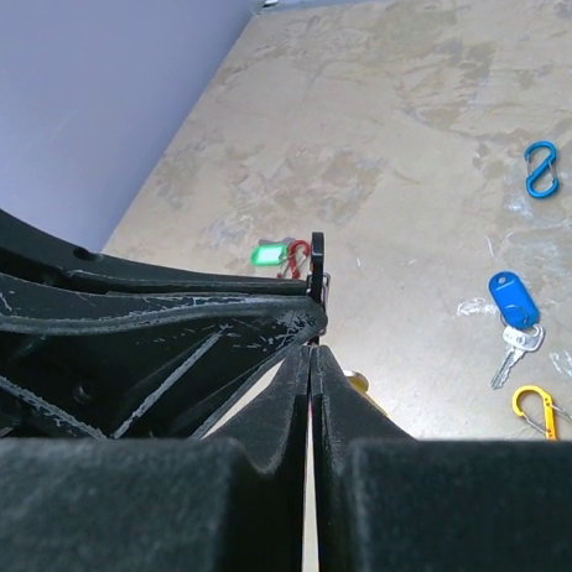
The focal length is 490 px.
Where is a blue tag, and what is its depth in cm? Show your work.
Pixel: (513, 300)
Opposite edges: (499, 308), (527, 292)
Size in pixels = √((527 - 499)² + (308 - 292)²) = 32 px
Actual size ≈ 2.2 cm
Depth = focal length × actual size / size in pixels = 490 × 2.2 / 32 = 33.7 cm
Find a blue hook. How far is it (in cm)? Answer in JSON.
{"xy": [549, 160], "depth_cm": 36.9}
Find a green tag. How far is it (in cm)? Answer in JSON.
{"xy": [269, 254], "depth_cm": 49.8}
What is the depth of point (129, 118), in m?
0.703
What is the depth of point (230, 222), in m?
0.560
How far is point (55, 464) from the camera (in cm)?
3.3
